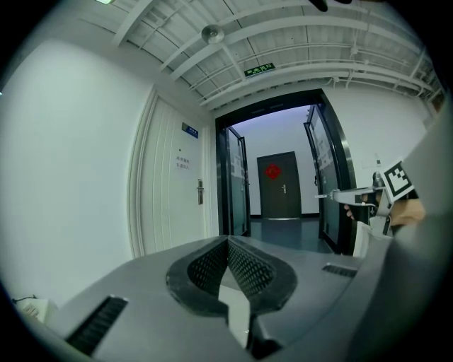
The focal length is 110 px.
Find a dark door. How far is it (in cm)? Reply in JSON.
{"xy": [279, 195], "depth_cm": 355.5}
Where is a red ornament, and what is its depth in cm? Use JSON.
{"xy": [272, 171], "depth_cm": 376.6}
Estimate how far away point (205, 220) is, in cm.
139.7
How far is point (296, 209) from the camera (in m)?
3.212
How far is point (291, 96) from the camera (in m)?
1.306
